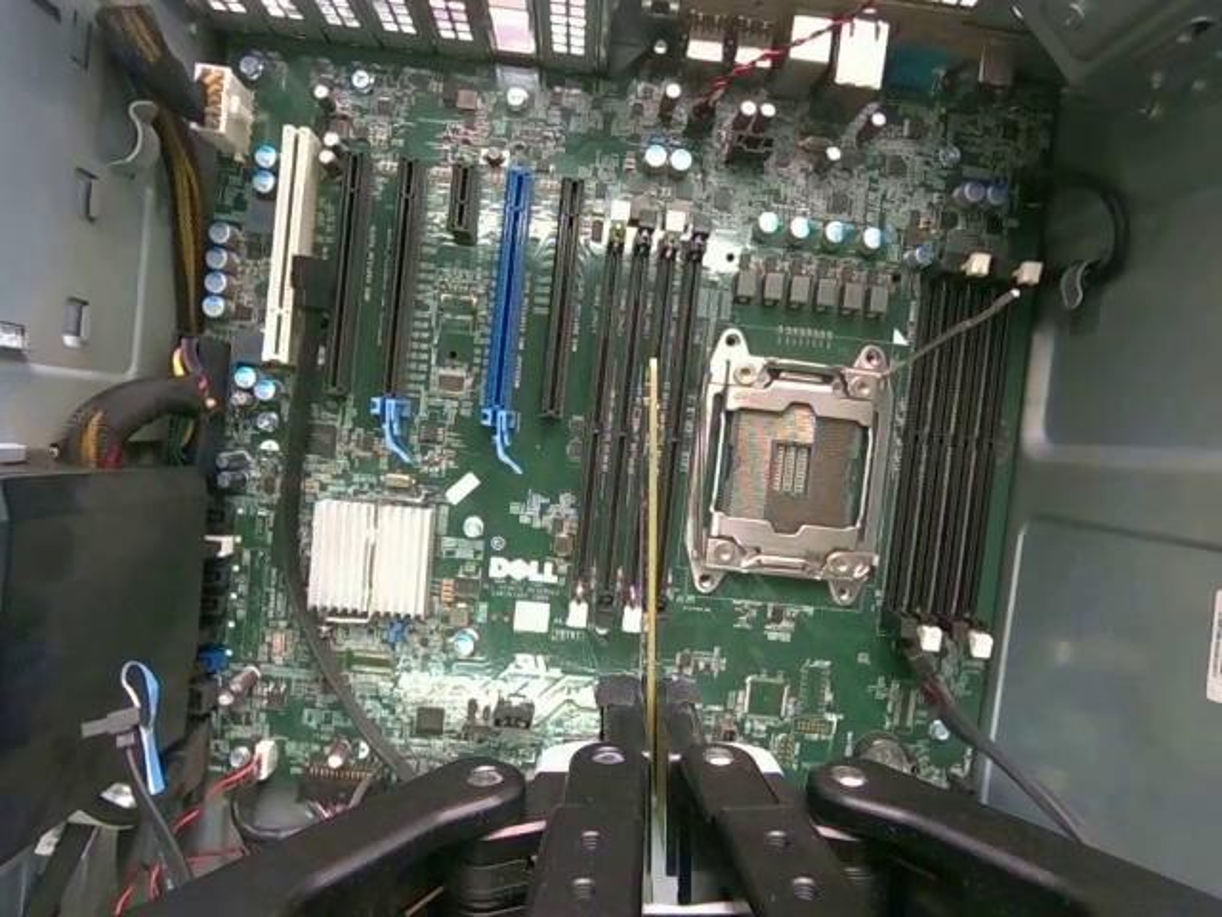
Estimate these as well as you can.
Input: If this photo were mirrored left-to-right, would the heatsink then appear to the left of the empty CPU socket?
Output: no
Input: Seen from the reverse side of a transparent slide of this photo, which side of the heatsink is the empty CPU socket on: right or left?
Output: left
